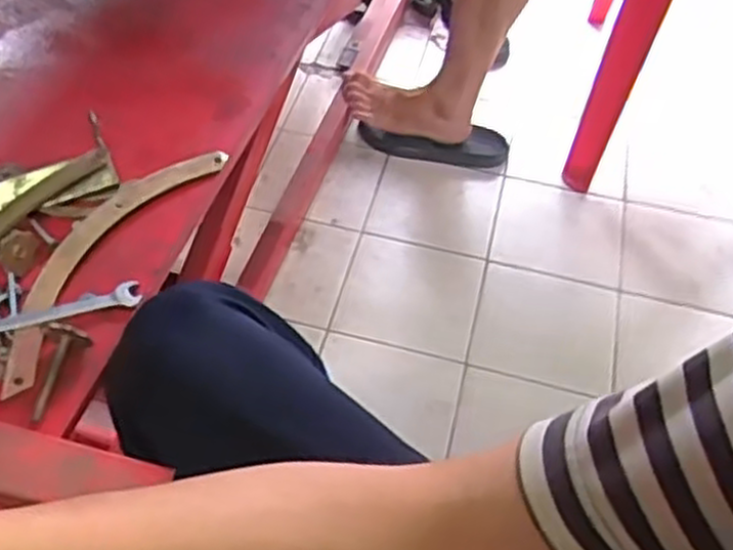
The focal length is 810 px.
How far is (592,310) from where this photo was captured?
1.253m

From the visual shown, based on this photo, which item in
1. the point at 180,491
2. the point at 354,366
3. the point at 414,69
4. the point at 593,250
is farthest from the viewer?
the point at 414,69

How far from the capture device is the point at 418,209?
136.0 cm

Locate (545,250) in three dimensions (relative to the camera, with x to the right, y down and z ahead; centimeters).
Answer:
(28.6, -4.0, 132.1)

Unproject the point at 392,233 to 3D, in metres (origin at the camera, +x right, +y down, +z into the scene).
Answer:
(0.042, -0.069, 1.325)

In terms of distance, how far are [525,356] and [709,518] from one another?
89.3 cm

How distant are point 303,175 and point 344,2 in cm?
60.3

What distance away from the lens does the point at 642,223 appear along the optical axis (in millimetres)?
1391

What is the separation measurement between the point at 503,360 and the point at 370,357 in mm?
194

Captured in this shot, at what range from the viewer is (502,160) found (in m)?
1.464

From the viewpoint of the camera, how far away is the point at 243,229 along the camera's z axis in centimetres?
129.7

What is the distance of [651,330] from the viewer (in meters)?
1.228

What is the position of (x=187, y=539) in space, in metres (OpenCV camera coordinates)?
(-0.060, 0.089, 0.269)

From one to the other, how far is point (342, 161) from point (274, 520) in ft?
3.787

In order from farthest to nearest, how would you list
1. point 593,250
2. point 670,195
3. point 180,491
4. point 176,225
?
1. point 670,195
2. point 593,250
3. point 176,225
4. point 180,491

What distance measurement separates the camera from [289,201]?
130.9 cm

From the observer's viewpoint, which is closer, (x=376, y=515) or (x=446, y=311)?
(x=376, y=515)

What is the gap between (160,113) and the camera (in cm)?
70.7

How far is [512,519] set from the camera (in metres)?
0.318

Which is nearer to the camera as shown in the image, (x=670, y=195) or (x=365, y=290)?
(x=365, y=290)

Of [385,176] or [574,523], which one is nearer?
[574,523]

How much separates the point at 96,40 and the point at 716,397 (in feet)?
2.242

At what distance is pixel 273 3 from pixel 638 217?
820 millimetres
